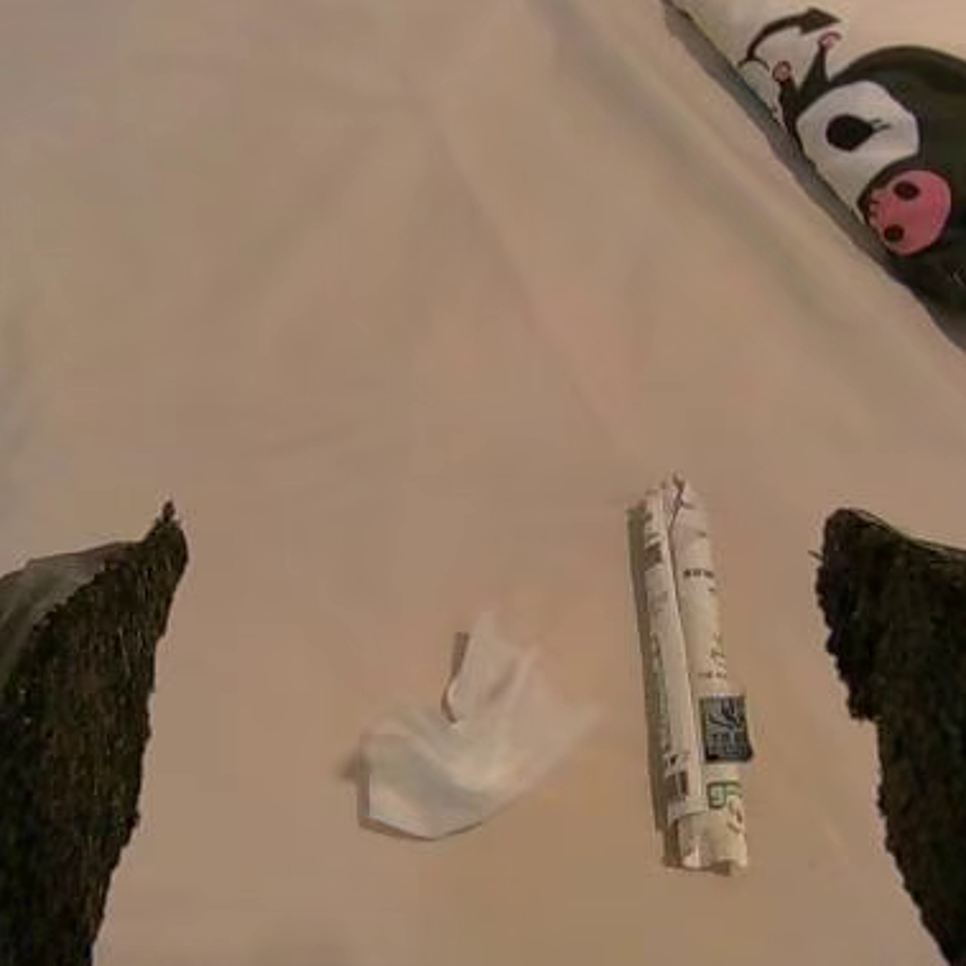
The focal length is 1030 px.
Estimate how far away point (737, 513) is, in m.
0.422
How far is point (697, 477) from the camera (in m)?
0.432
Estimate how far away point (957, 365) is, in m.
0.457
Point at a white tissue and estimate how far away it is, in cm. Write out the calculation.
Position in the image: (447, 768)
Opposite edges: (383, 825), (538, 673)
Apparent size = √((538 - 383)² + (825 - 673)²) = 217 px
Physical size ≈ 7.8 cm
Depth = focal length · physical size / apparent size = 1030 · 7.8 / 217 = 37.0 cm
